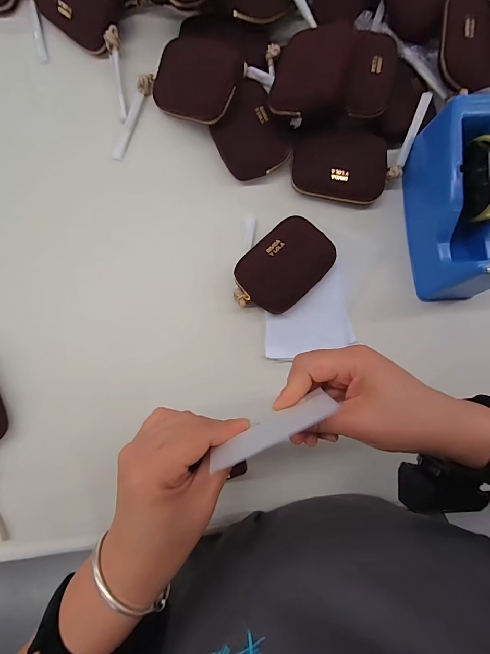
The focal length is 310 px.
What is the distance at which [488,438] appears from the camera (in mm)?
204

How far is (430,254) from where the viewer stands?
363 millimetres

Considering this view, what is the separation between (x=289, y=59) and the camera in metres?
0.36

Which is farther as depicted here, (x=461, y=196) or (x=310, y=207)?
(x=310, y=207)

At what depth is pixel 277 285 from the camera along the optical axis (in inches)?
14.65

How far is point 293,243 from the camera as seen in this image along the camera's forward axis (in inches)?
14.42

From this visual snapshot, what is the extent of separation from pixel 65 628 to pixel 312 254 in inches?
15.08

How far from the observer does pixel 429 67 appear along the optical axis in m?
0.40

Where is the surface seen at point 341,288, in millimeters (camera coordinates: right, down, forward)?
(118, -48, 381)

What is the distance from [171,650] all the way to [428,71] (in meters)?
0.64

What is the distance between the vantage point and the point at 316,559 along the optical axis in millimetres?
234

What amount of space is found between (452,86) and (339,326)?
32.2 cm

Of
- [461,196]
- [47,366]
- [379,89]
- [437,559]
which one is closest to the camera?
[437,559]

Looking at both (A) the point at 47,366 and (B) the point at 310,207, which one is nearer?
(B) the point at 310,207

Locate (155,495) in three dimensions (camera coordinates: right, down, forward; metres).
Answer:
(-0.052, 0.098, 0.181)

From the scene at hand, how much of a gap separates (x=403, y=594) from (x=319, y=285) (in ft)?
0.94

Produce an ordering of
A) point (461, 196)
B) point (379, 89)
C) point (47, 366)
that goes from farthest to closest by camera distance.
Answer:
point (47, 366) → point (379, 89) → point (461, 196)

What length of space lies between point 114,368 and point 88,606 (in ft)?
1.15

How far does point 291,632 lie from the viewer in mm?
186

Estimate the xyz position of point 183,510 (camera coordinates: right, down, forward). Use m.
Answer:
(-0.038, 0.113, 0.192)

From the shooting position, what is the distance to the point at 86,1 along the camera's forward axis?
387mm

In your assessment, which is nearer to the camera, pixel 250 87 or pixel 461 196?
pixel 461 196

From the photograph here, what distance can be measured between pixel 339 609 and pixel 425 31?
619 millimetres
